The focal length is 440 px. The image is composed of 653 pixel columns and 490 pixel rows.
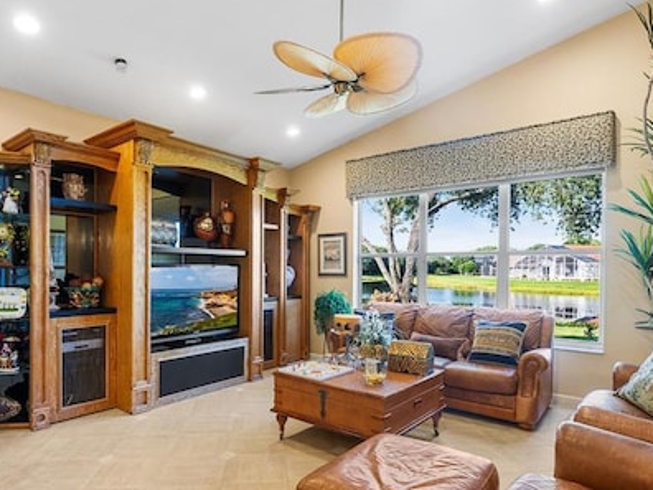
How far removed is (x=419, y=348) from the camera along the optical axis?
3305 mm

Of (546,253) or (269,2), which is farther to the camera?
(546,253)

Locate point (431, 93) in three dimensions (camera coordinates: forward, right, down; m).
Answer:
(5.00, 1.12, -1.63)

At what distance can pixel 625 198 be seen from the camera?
13.4 feet

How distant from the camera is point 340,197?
19.5ft

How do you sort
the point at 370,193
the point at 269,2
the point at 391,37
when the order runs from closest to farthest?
the point at 391,37, the point at 269,2, the point at 370,193

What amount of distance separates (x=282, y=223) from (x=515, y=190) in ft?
8.52

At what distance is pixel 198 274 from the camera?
178 inches

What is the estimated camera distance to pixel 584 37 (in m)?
4.35

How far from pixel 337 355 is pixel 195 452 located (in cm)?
135

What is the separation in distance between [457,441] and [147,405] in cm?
263

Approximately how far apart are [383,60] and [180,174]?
9.76 feet

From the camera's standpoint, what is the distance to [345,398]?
2890mm

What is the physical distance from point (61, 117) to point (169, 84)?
104 cm

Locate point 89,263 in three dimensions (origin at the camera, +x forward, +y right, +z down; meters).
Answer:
(4.13, -2.28, 0.18)

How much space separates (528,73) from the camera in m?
4.61

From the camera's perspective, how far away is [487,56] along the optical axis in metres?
4.49

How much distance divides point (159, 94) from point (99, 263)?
166 cm

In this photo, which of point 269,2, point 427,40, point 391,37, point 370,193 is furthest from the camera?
point 370,193

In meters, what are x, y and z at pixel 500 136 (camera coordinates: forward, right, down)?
(4.69, 1.76, -1.09)

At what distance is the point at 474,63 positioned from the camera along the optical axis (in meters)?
4.56

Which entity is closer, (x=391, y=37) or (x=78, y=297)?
(x=391, y=37)

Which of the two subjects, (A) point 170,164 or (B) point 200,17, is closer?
(B) point 200,17
